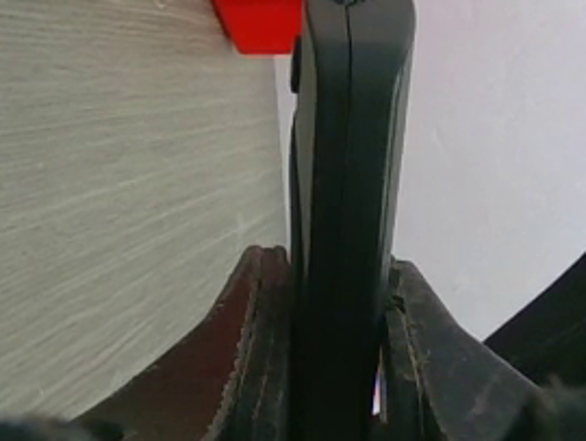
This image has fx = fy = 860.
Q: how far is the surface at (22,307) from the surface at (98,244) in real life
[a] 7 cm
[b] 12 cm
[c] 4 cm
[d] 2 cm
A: [a]
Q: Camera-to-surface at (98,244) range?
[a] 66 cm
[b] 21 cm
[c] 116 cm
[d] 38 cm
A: [d]
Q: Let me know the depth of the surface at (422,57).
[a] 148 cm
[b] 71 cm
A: [b]
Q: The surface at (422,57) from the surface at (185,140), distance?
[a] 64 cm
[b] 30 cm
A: [b]
